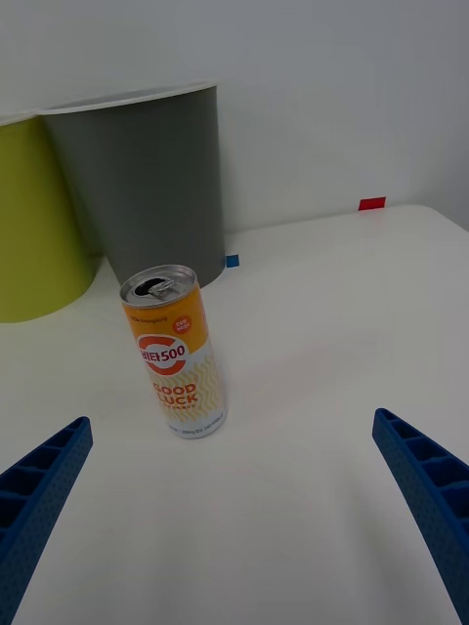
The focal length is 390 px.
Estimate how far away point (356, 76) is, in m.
0.529
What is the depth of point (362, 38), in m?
0.505
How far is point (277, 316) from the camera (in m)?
0.432
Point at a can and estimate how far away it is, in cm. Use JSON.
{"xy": [176, 354], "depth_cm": 25.6}
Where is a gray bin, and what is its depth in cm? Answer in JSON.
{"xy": [147, 187], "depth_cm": 41.1}
